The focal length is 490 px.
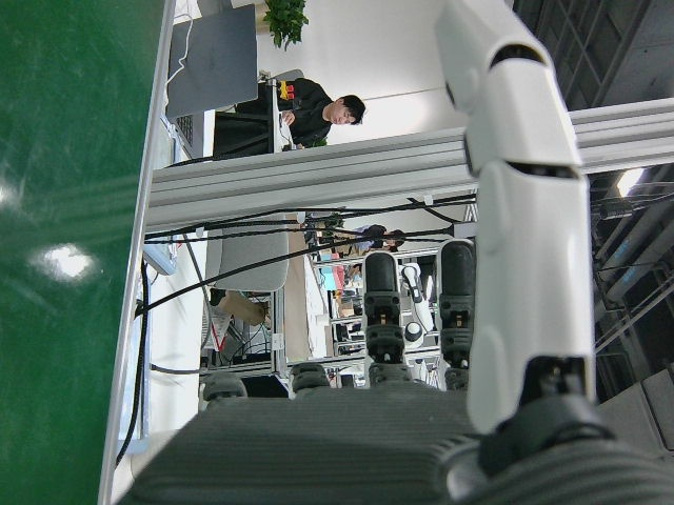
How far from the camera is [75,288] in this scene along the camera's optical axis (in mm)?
235

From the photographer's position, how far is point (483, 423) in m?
0.078

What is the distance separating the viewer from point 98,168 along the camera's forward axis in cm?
27.1

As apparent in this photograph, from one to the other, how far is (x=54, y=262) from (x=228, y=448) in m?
0.181

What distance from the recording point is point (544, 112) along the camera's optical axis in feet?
0.284

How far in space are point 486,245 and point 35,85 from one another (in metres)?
0.223

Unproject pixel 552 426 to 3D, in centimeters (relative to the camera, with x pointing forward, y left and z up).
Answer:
(6.8, -3.0, -2.4)

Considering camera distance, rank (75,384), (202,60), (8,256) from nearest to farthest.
(8,256) → (75,384) → (202,60)

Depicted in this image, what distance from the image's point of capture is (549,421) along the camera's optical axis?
69 mm

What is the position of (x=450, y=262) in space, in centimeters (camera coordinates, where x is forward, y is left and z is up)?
(24.1, -5.5, -0.3)

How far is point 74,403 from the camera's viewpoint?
22.4 cm

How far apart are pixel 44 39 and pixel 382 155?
12.42 inches

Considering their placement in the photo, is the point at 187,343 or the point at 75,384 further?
the point at 187,343

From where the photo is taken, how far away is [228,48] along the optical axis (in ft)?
3.919

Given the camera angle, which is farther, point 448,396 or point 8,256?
point 8,256

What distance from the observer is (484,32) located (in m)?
0.096

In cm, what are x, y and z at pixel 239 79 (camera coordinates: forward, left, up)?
(115.1, 23.3, 41.7)

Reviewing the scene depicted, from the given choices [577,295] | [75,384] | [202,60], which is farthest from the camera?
[202,60]

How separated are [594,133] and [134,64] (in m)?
0.412

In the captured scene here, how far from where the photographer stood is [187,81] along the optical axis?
1167 millimetres

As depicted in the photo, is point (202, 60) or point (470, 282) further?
point (202, 60)

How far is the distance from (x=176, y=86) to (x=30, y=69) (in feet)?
3.375

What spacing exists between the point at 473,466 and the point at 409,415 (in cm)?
1.8
